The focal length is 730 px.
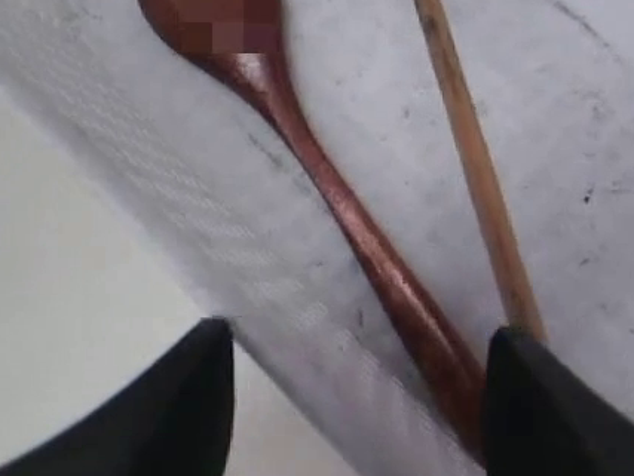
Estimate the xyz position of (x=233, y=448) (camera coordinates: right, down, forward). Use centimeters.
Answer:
(-2.4, 6.0, 21.6)

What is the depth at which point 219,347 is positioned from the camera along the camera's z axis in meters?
0.107

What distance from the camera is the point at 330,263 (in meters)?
0.209

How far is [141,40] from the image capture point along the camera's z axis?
0.717 feet

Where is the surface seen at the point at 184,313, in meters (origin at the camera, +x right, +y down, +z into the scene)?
(-0.039, 0.022, 0.219)

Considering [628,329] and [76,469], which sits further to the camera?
[628,329]

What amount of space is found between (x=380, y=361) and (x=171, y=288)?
0.216 ft

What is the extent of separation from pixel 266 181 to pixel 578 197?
0.088m

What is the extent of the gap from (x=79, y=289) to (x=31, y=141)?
0.049 meters

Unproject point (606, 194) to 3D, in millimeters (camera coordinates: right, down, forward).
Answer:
(81, -12, 203)

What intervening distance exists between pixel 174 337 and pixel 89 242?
39 mm

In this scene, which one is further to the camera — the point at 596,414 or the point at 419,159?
the point at 419,159

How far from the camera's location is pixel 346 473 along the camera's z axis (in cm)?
21.3

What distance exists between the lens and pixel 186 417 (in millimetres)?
92

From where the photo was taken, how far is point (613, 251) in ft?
0.661

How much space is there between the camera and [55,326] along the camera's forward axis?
223 millimetres

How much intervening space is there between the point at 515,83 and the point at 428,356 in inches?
3.21

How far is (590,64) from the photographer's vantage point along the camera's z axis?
0.676 feet

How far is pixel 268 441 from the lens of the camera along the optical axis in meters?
0.215

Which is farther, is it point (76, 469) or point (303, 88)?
point (303, 88)

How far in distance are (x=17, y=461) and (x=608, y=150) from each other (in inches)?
6.93
